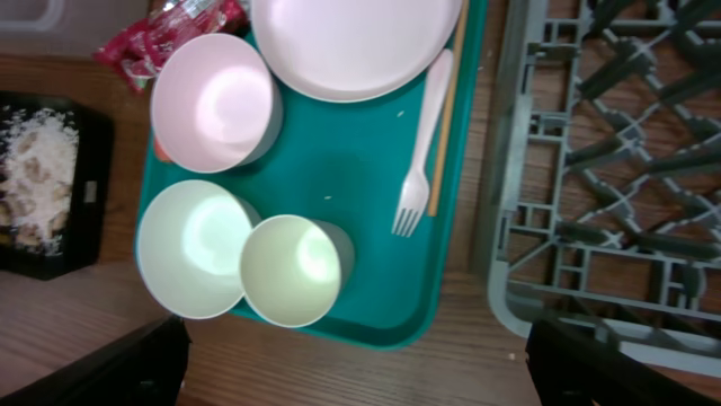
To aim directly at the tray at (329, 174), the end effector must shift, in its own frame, down.
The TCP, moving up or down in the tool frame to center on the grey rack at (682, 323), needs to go 110 millimetres down.
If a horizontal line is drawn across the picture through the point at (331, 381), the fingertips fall above it.
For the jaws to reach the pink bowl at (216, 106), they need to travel 140 millimetres to the left, 7 millimetres up and 293 millimetres forward.
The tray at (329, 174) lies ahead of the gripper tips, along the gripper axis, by 242 millimetres.
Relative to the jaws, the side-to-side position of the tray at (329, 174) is 27 millimetres to the left.
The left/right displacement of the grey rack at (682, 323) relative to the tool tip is 224 millimetres to the right.
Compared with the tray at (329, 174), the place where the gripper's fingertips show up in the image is lower.
